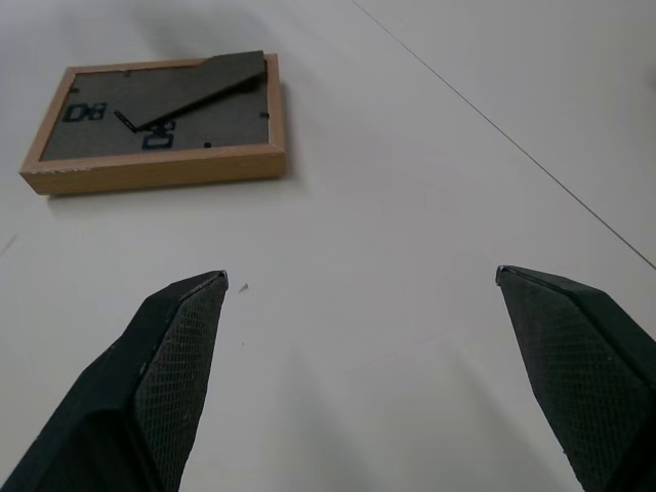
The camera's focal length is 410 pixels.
depth from camera for the spot at pixel (214, 151)
Give it in inches.
Answer:
I'd estimate 9.8 inches.
Which has more distance from the camera: the spot at pixel (178, 447) or the spot at pixel (166, 181)?
Answer:
The spot at pixel (166, 181) is the farther one.
At what distance from the camera does the spot at pixel (192, 188) appear, in inches?
Answer:
Somewhere near 10.3 inches.
I wonder if the spot at pixel (336, 133) is further away from the camera than the spot at pixel (623, 340).
Answer:
Yes.
How far back from the lens is the spot at pixel (193, 371), in inches?
Answer:
Maybe 3.1 inches.
Say how far the spot at pixel (178, 447) is from the spot at pixel (214, 151). Give it in inches.
Answer:
That's roughly 8.1 inches.
How distant is the spot at pixel (623, 340) from the spot at pixel (336, 133), in inches?
Answer:
Close to 9.9 inches.
